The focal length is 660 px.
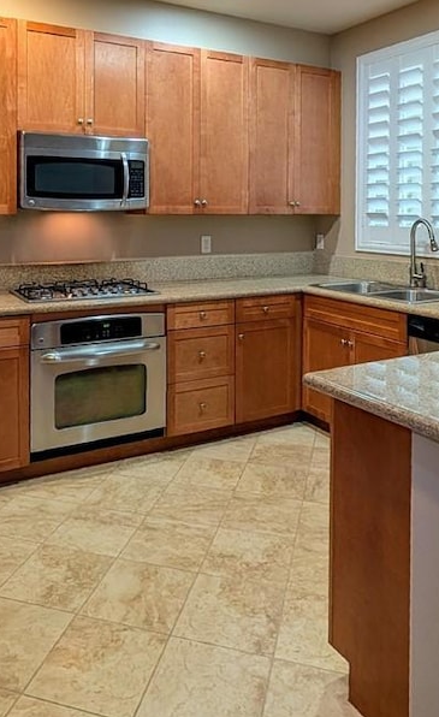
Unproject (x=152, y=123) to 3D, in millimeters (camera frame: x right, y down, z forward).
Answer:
(-405, -1416, 3834)

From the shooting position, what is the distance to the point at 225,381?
13.2 feet

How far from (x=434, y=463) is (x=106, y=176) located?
276 cm

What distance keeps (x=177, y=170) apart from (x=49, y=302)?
4.02ft

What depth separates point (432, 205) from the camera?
4.00 m

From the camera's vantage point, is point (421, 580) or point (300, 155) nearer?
point (421, 580)

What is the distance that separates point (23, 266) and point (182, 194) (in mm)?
1063

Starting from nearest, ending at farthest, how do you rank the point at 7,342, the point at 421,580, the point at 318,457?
the point at 421,580
the point at 7,342
the point at 318,457

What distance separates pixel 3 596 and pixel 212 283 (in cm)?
250

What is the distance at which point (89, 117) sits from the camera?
142 inches

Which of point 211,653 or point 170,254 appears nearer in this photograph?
point 211,653

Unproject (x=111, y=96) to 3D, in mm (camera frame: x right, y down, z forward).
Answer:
(-628, -1521, 3683)

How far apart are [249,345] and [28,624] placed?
7.28ft

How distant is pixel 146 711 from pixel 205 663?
0.26 metres

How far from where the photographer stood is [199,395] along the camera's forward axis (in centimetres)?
394

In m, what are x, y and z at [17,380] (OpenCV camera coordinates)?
(-1.03, 0.11, 3.31)

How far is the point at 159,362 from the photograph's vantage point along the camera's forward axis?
3.75 meters

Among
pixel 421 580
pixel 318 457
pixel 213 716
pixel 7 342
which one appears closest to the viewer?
pixel 421 580

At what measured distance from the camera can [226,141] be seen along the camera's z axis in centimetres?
413

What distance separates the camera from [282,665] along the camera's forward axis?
82.1 inches

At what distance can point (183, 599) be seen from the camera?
2.42 metres

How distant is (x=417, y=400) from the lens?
153cm

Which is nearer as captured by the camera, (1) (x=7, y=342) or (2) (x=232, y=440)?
(1) (x=7, y=342)
